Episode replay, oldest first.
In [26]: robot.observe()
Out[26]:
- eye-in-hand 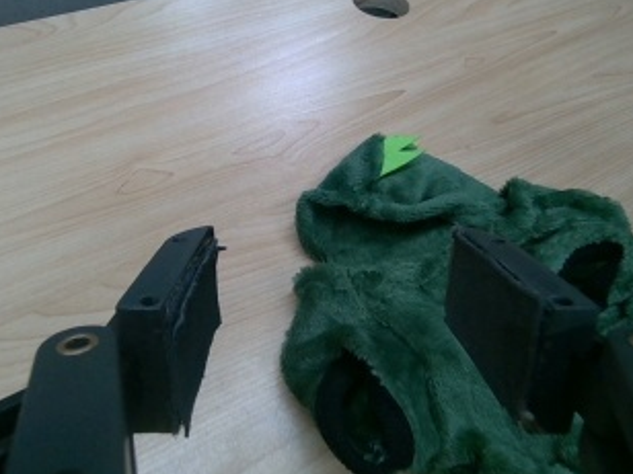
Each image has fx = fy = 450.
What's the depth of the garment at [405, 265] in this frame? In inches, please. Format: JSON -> {"estimate_in": 8.2}
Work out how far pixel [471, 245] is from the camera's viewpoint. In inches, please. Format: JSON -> {"estimate_in": 3.7}
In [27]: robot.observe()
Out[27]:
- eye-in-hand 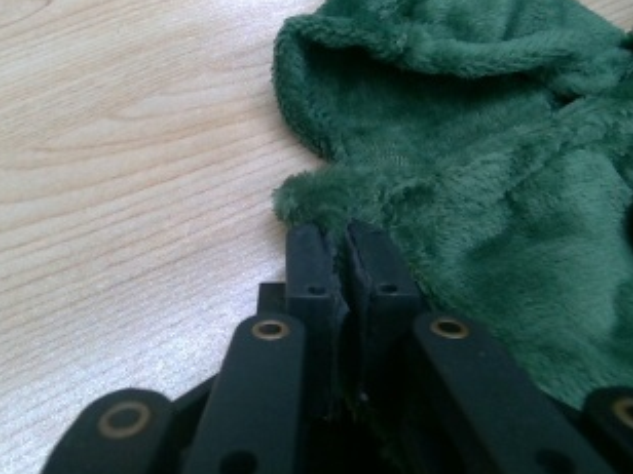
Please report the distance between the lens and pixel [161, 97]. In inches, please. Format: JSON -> {"estimate_in": 5.0}
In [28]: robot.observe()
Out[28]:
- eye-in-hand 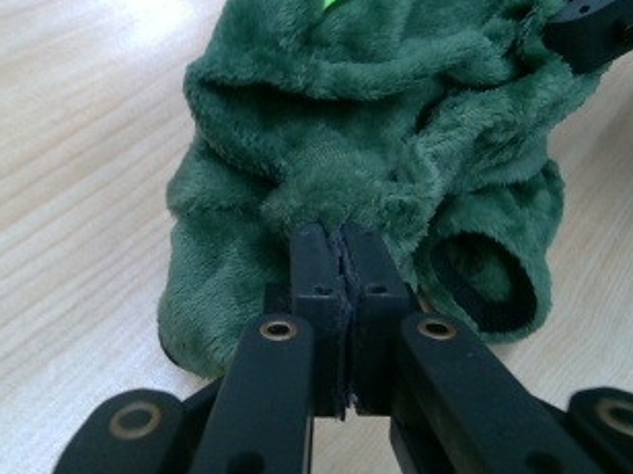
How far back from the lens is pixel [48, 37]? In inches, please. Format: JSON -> {"estimate_in": 8.2}
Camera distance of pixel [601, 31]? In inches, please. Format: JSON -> {"estimate_in": 5.6}
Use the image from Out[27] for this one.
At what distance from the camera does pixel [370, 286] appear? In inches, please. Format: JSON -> {"estimate_in": 3.0}
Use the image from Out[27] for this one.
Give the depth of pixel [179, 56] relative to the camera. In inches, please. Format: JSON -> {"estimate_in": 5.3}
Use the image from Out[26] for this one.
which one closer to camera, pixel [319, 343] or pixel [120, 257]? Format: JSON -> {"estimate": "pixel [319, 343]"}
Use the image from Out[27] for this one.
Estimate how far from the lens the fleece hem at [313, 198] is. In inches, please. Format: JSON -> {"estimate_in": 3.8}
